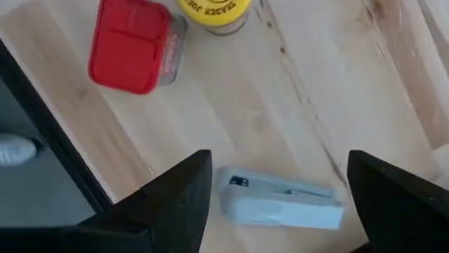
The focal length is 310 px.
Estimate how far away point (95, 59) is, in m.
0.213
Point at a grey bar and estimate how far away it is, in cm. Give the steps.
Location: (282, 202)
Edge pixels: (219, 193), (343, 207)
Size in the image = √((343 - 219)² + (207 - 193)²) = 125 px
Real size ≈ 12.2 cm
Distance from the camera = focal length · real size / size in the image = 310 · 12.2 / 125 = 30.3 cm
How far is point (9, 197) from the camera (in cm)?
97.9
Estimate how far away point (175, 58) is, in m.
0.271
